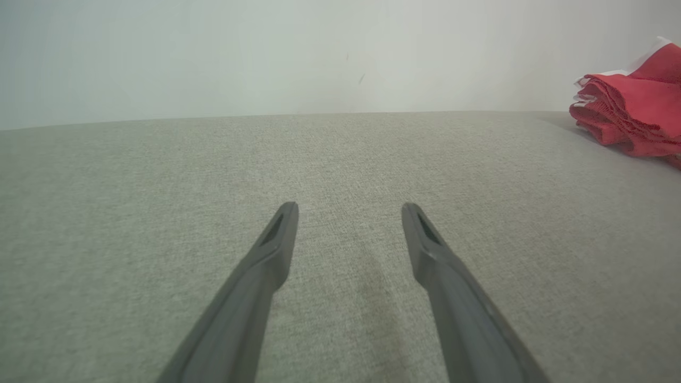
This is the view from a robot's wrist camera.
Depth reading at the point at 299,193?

17.0 cm.

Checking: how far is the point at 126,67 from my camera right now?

35.8 cm.

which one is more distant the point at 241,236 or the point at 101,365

The point at 241,236.

